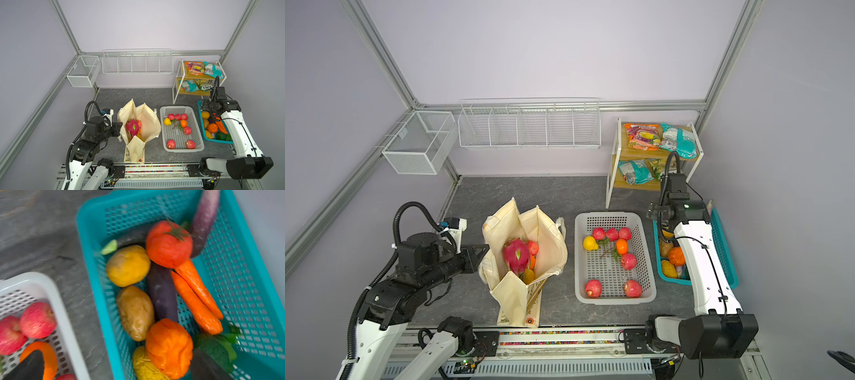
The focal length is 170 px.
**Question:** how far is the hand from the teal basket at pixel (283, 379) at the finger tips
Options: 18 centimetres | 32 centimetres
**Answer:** 32 centimetres

